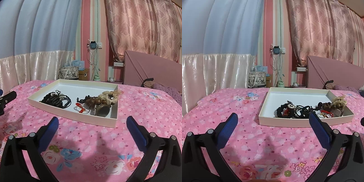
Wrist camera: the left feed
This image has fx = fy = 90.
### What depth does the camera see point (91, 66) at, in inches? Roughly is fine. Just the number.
52

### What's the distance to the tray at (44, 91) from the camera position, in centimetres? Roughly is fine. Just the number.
37

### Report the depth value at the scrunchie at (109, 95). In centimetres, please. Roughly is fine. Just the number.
26

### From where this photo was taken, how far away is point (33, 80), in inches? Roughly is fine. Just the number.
26

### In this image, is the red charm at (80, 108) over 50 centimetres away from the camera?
No

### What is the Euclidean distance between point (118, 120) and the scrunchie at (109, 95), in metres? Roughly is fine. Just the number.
0.08

